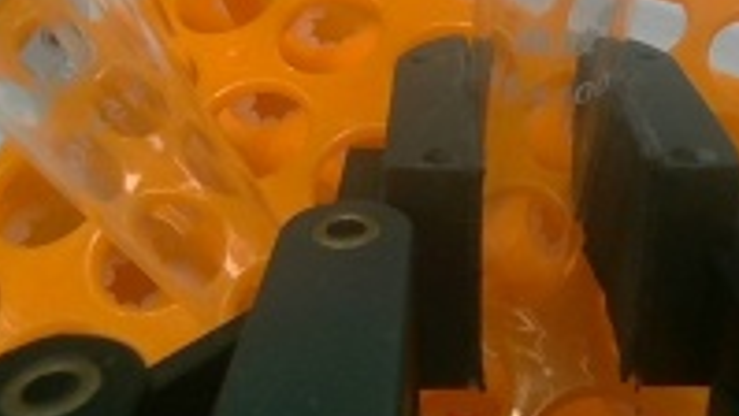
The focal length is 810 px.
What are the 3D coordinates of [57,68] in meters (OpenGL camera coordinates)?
(-0.024, 0.011, -0.066)

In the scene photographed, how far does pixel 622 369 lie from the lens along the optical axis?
0.083 m

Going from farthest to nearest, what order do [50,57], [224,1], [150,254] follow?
1. [224,1]
2. [150,254]
3. [50,57]

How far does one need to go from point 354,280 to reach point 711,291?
1.33 inches

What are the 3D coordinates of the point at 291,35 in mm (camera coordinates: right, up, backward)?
(-13, 30, -139)

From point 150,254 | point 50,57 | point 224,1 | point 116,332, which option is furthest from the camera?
point 224,1

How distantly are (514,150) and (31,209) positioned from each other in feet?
0.285

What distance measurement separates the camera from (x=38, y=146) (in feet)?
0.235

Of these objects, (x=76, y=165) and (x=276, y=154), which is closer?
(x=76, y=165)

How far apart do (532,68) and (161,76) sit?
3.2cm

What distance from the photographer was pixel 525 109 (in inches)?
2.71

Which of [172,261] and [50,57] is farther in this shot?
[172,261]

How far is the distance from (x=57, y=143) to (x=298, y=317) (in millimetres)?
27

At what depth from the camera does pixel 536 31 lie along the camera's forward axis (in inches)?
2.42

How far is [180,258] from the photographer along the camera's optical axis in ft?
0.287

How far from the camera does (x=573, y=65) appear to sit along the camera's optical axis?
0.210 ft

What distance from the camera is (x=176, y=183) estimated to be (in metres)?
0.078

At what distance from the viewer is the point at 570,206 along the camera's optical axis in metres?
0.081

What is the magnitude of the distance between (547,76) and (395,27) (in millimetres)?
71

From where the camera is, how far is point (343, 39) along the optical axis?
138mm

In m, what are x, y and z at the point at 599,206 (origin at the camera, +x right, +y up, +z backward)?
(0.024, 0.000, -0.081)

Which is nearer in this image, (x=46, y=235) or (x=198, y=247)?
(x=198, y=247)

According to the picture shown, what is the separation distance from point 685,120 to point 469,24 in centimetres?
6.1
